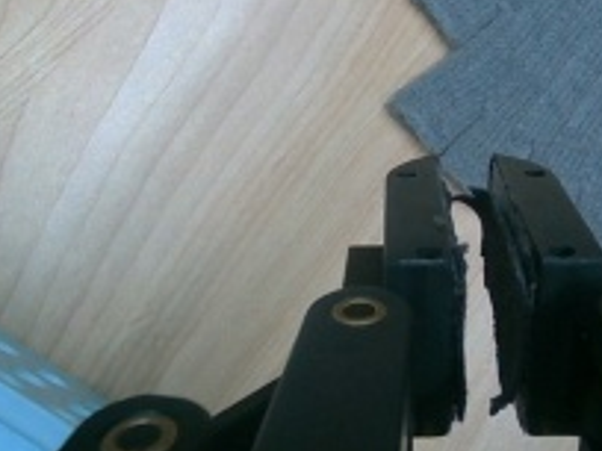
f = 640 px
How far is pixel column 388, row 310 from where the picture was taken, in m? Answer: I'd estimate 0.077 m.
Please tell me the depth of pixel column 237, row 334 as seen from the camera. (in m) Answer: The camera is 0.199 m from pixel column 237, row 334.
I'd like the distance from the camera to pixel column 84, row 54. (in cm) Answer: Close to 21.9 cm.
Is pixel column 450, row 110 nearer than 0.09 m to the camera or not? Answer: no
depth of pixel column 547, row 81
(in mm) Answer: Roughly 216 mm.
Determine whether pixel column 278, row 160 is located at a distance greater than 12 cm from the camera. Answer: yes
